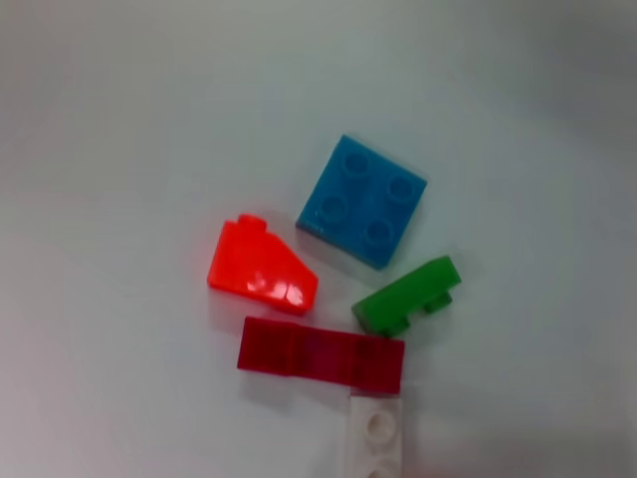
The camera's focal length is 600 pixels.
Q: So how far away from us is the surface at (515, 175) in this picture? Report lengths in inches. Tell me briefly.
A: The depth of the surface at (515, 175) is 8.1 in.
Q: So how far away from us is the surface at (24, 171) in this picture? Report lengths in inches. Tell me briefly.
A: The depth of the surface at (24, 171) is 7.2 in.
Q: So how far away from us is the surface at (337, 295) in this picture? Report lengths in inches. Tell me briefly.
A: The depth of the surface at (337, 295) is 7.6 in.
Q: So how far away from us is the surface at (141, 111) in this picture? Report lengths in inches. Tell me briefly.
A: The depth of the surface at (141, 111) is 7.5 in.
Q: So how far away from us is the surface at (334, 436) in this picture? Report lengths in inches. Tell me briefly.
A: The depth of the surface at (334, 436) is 7.3 in.
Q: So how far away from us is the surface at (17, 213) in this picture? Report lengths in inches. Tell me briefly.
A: The depth of the surface at (17, 213) is 7.1 in.
